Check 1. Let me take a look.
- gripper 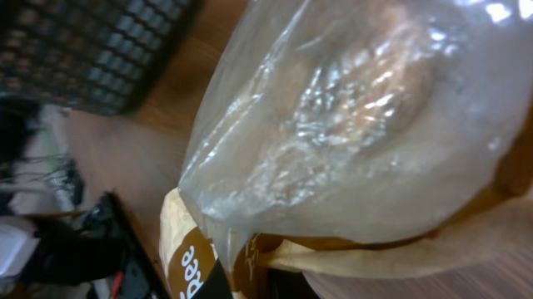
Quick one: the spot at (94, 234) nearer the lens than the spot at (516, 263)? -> No.
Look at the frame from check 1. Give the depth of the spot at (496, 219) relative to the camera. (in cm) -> 24.5
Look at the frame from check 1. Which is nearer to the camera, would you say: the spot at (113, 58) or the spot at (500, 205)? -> spot at (500, 205)
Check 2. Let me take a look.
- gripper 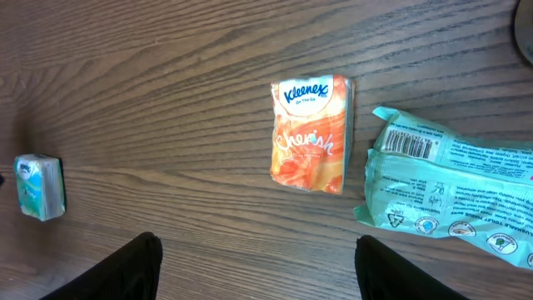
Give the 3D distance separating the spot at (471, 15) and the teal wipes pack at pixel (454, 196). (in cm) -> 10.5
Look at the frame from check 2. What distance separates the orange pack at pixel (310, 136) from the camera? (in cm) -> 17.6
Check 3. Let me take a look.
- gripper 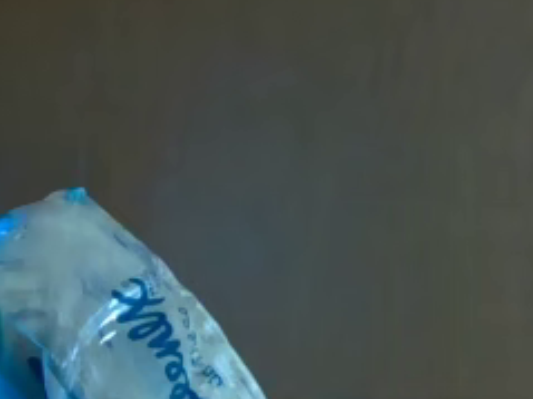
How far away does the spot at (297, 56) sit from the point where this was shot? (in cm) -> 21.5
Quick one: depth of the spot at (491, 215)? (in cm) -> 21.8
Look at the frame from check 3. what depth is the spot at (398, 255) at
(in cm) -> 22.2
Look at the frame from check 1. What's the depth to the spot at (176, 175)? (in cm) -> 48.1
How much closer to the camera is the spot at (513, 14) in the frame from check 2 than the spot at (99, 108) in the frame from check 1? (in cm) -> 39.2
